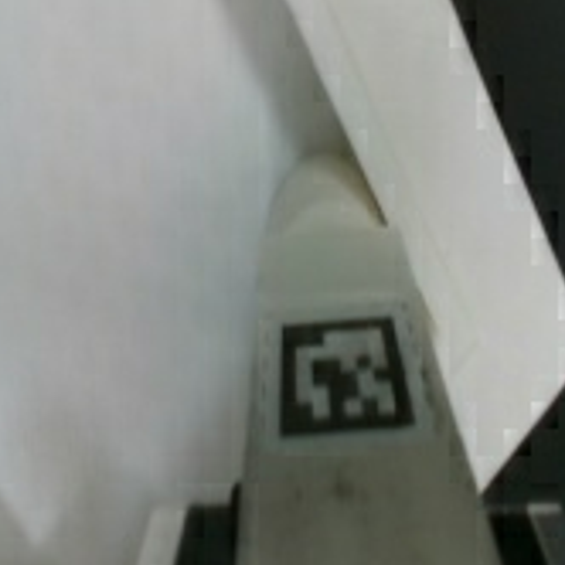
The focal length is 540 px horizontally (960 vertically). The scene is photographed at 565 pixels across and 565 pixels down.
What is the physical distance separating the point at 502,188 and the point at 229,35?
0.07 m

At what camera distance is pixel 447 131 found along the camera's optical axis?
0.385ft

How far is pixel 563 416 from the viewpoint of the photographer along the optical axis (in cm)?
16.1

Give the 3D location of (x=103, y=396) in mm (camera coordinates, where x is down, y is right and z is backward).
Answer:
(19, -52, -163)

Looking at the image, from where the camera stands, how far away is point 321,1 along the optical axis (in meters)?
0.11

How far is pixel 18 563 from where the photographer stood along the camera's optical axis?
0.578 ft

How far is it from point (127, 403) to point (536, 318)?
11.4cm

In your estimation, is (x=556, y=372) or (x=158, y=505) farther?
(x=158, y=505)

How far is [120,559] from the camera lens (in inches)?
6.87

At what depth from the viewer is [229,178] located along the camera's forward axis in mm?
148

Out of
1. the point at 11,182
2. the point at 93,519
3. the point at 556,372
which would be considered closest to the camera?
the point at 556,372

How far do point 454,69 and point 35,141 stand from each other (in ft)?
0.36

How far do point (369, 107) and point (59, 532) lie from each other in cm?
12.3

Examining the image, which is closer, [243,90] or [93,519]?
[243,90]

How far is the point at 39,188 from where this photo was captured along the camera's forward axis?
15.1 centimetres

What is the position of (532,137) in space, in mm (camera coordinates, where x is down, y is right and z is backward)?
(-23, 69, -145)

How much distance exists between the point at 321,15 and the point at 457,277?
0.05 meters

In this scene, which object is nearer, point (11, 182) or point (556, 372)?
point (556, 372)

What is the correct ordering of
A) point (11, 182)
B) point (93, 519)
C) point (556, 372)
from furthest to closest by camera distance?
point (93, 519) > point (11, 182) > point (556, 372)

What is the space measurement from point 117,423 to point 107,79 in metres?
0.06

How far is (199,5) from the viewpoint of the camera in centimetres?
13.9

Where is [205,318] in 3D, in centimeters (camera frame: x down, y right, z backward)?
(0.6, -2.2, -15.7)

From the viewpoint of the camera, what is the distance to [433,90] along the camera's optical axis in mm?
116
